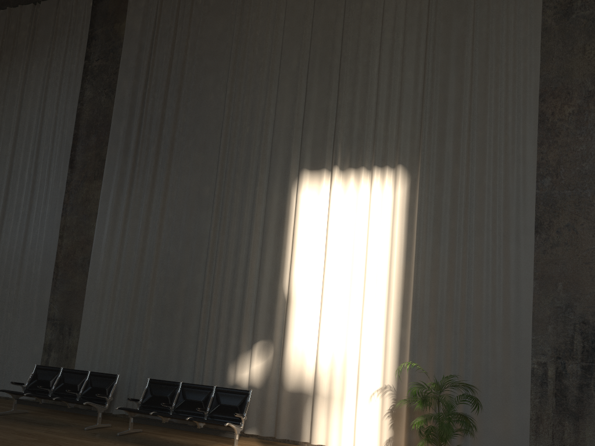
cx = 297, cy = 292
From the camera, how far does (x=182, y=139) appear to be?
9.46 m

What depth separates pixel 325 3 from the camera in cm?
880

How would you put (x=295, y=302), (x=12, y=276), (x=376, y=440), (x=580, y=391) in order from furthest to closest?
(x=12, y=276), (x=295, y=302), (x=376, y=440), (x=580, y=391)

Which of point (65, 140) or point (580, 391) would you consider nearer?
point (580, 391)

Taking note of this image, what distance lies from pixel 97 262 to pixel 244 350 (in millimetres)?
3582

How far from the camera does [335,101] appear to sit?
8486 mm

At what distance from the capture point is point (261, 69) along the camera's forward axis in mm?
9022

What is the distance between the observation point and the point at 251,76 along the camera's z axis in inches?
359

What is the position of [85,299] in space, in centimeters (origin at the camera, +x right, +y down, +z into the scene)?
(-402, 15, 967)

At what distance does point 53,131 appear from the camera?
10.6 metres

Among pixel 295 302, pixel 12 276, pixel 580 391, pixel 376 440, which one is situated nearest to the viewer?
pixel 580 391

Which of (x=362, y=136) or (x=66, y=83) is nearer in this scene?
(x=362, y=136)

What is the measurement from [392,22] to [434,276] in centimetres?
426

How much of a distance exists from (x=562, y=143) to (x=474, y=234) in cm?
178

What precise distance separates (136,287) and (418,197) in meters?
5.19

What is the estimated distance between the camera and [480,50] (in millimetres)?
7735

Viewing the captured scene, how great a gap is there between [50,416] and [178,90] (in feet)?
20.6

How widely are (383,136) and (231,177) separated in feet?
8.87

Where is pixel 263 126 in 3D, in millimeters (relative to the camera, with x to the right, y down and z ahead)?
(-586, -2860, 8810)

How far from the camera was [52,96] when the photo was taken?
10.8m

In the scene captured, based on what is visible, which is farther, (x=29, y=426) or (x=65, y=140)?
(x=65, y=140)

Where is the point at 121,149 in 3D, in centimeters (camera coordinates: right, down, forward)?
(-340, -276, 989)

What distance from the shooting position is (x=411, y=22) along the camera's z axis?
816 cm
